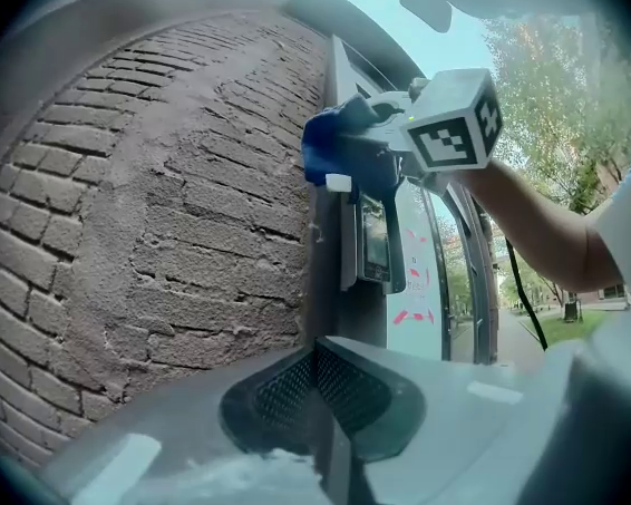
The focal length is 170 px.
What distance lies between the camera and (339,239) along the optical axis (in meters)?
0.266

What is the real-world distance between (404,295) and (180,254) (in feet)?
2.464

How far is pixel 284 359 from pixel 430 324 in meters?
0.934

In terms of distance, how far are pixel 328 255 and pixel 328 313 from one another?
0.314 ft

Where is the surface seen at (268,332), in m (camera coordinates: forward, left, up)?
(0.279, 0.085, -0.145)

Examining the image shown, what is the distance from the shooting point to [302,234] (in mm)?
380

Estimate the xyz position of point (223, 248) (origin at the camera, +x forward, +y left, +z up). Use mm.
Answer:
(271, 160, 8)

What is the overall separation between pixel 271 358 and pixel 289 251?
26.9 cm

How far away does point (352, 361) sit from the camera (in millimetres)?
75

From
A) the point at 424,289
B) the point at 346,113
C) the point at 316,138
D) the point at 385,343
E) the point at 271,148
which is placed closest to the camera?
the point at 346,113

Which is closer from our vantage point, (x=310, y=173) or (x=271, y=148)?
(x=310, y=173)

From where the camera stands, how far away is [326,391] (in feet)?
0.294

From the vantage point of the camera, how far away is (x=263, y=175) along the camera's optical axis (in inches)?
13.82

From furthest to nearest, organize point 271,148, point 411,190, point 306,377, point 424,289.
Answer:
1. point 411,190
2. point 424,289
3. point 271,148
4. point 306,377

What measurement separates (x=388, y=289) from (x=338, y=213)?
167 mm

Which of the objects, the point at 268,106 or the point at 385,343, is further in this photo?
the point at 268,106

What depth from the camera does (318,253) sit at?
31.3cm

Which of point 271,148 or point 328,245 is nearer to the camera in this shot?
point 328,245

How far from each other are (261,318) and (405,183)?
1.128 meters

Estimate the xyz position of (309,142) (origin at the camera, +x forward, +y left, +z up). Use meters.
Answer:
(0.218, 0.009, 0.159)

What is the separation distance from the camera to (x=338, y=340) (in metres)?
0.099

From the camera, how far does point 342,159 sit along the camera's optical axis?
220 millimetres

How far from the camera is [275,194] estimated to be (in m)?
0.359
